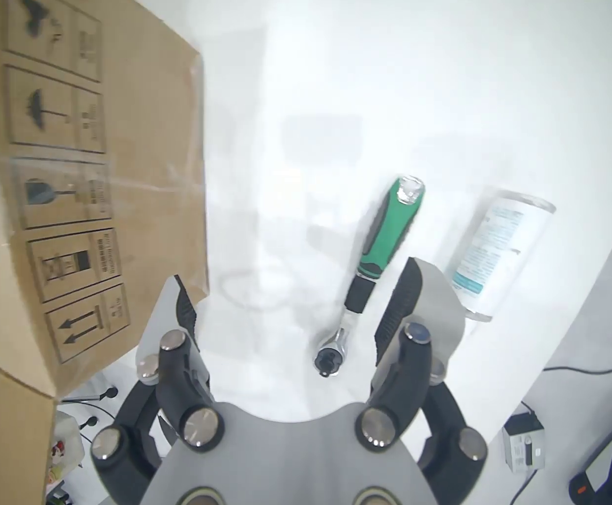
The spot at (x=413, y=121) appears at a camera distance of 18.6 cm.
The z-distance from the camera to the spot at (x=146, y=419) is 6.8 cm.
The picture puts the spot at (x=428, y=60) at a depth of 17.2 cm.
